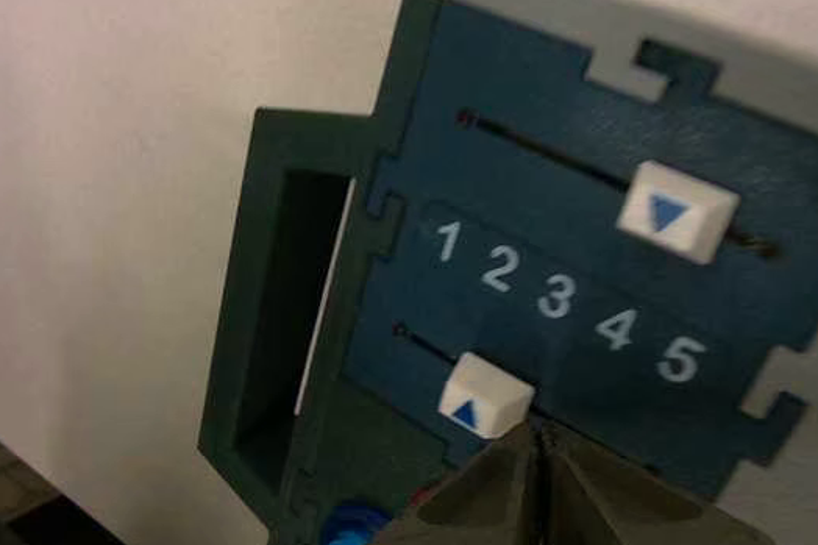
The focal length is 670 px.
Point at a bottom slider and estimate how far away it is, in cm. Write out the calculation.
Position in the image: (484, 394)
Opposite edges: (468, 429), (502, 369)
Apparent size = √((502 − 468)² + (429 − 369)²) = 69 px
Actual size ≈ 1.6 cm
Depth = focal length × actual size / apparent size = 670 × 1.6 / 69 = 15.5 cm
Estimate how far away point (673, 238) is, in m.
0.118
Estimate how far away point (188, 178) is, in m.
0.316
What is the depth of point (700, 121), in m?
0.125
